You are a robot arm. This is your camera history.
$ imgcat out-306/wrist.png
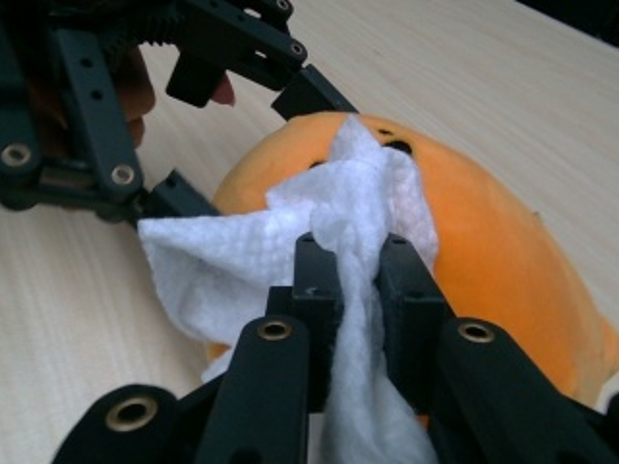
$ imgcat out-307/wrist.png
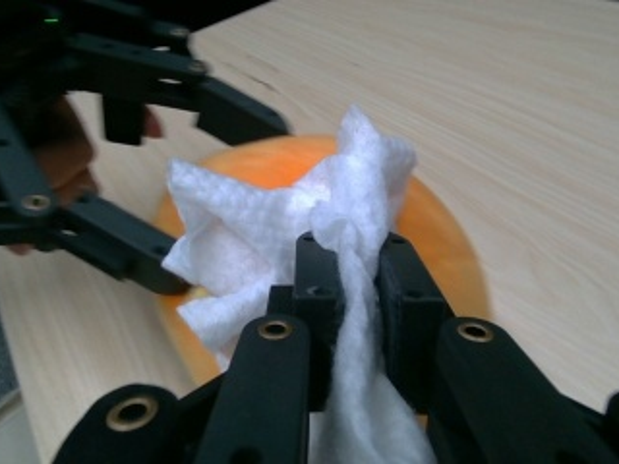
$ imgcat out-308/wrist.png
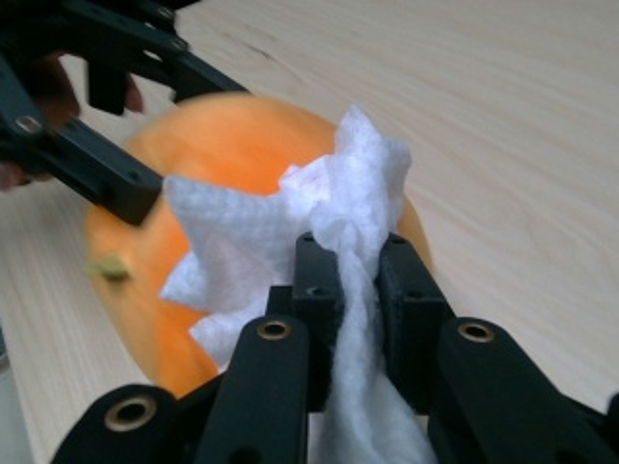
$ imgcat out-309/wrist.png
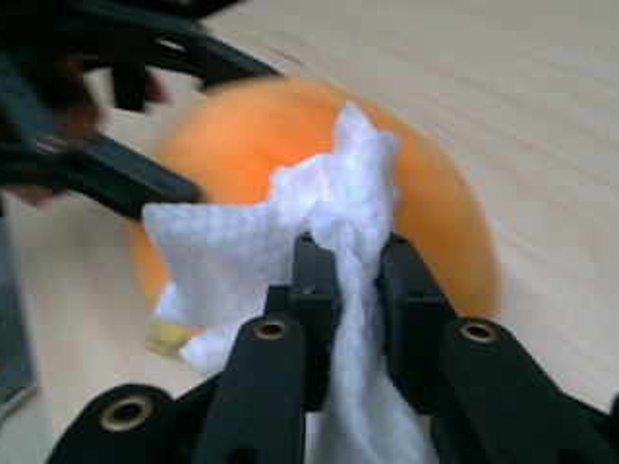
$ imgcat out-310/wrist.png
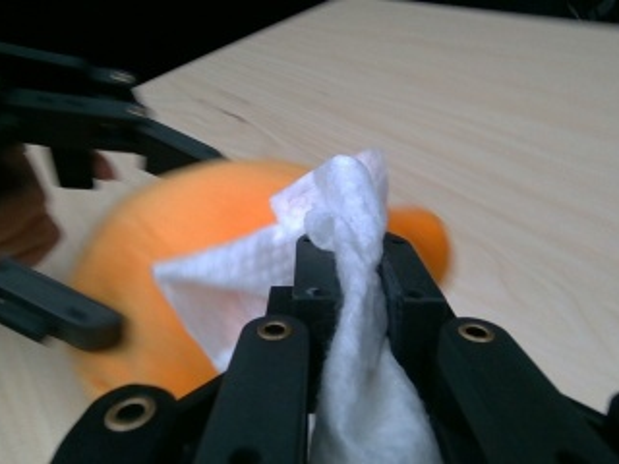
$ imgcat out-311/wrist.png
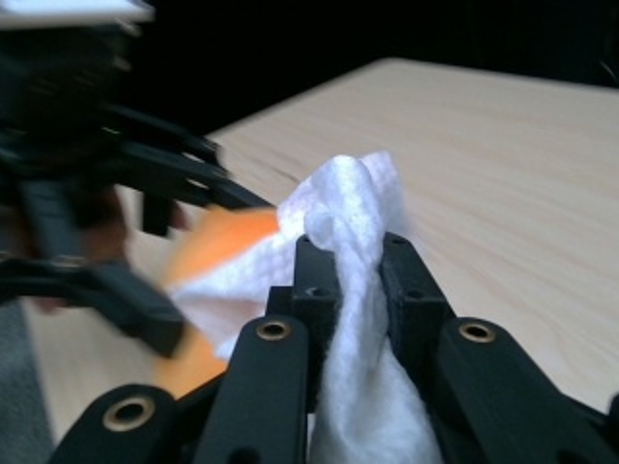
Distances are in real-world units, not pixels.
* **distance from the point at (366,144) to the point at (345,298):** 40 cm
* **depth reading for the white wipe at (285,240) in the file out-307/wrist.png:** 11 cm
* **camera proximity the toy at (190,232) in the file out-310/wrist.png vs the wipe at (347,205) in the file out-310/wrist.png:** the wipe
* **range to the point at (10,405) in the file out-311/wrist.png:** 111 cm
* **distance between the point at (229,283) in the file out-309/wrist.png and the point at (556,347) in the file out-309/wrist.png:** 14 cm
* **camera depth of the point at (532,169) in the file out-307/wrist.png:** 27 cm
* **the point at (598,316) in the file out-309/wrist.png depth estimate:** 17 cm
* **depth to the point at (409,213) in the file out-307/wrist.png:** 14 cm
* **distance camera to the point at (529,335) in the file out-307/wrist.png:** 20 cm
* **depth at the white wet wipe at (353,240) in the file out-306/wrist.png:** 9 cm
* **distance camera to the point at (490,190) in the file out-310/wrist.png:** 28 cm
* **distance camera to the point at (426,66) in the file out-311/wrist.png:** 64 cm
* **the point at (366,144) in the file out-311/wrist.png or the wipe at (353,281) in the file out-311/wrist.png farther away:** the point at (366,144) in the file out-311/wrist.png
